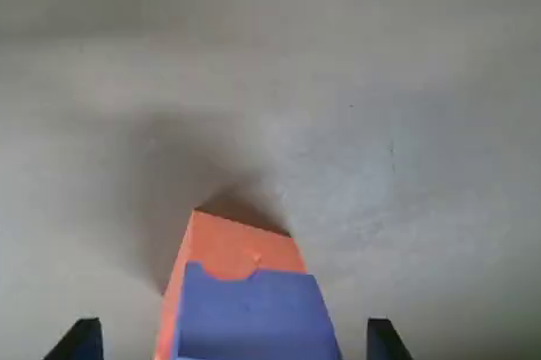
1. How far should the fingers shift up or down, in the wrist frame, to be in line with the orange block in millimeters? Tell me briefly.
9 millimeters up in the wrist view.
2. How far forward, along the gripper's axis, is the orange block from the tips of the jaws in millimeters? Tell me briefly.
57 millimeters more.
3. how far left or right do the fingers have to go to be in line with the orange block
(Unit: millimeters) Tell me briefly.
About 6 millimeters to the left, I think.
